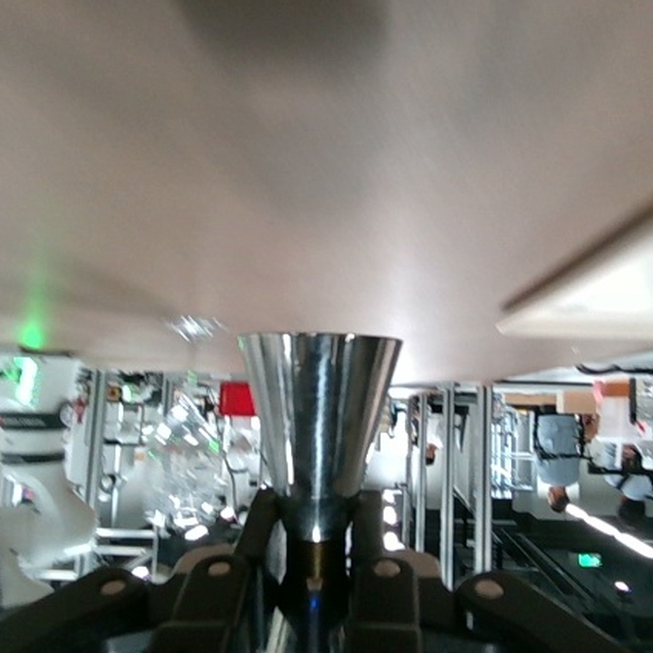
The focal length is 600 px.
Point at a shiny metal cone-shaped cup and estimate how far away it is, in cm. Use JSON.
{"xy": [321, 384], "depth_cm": 13.6}
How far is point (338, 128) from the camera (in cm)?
16.5
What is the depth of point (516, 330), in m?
0.47
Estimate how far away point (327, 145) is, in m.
0.18
